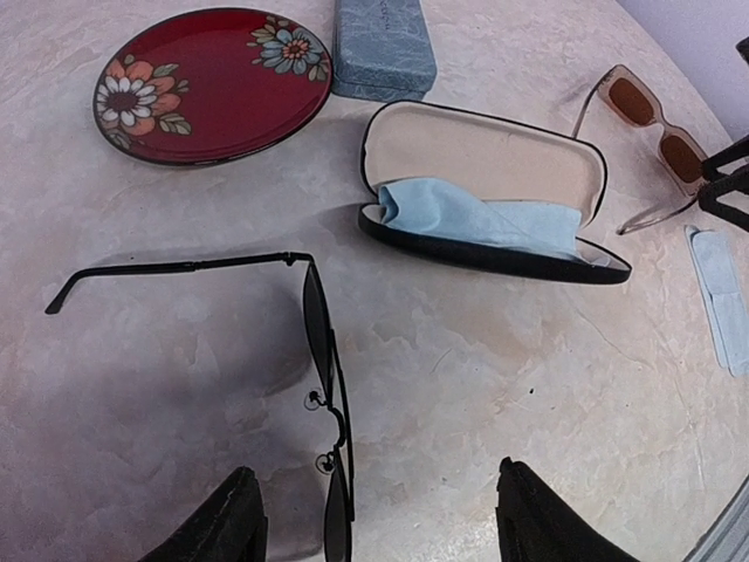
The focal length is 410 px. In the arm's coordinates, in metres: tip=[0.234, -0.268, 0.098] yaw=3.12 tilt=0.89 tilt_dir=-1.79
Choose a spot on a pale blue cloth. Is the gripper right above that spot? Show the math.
Pale blue cloth: pixel (423, 205)
Going straight down, the gripper lands at: (351, 477)
Error right in the picture ≈ 0.042 m
Error up in the picture ≈ 0.132 m
Picture right, in the arm's axes = (cos(yaw), sin(yaw)) = (cos(3.12), sin(3.12)) = (-1.000, 0.022)
Picture up, in the arm's axes = (-sin(yaw), cos(yaw)) = (-0.022, -1.000)
Move = error right × picture right + error up × picture up = 0.042 × (-1.000, 0.022) + 0.132 × (-0.022, -1.000) = (-0.045, -0.131) m
New position = tip + move = (0.234, -0.268) + (-0.045, -0.131) = (0.189, -0.399) m
Length of the move = √((-0.045)² + (-0.131)²) = 0.139 m
Lined up (within 0.02 m)? 0.139 ≥ 0.02, so no
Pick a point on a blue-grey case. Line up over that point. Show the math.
Blue-grey case: pixel (383, 57)
Going straight down, the gripper lands at: (351, 477)
Error right in the picture ≈ 0.021 m
Error up in the picture ≈ 0.238 m
Picture right, in the arm's axes = (cos(yaw), sin(yaw)) = (cos(3.12), sin(3.12)) = (-1.000, 0.022)
Picture up, in the arm's axes = (-sin(yaw), cos(yaw)) = (-0.022, -1.000)
Move = error right × picture right + error up × picture up = 0.021 × (-1.000, 0.022) + 0.238 × (-0.022, -1.000) = (-0.026, -0.238) m
New position = tip + move = (0.234, -0.268) + (-0.026, -0.238) = (0.208, -0.506) m
Length of the move = √((-0.026)² + (-0.238)²) = 0.239 m
Already lined up (within 0.02 m)? 0.239 ≥ 0.02, so no
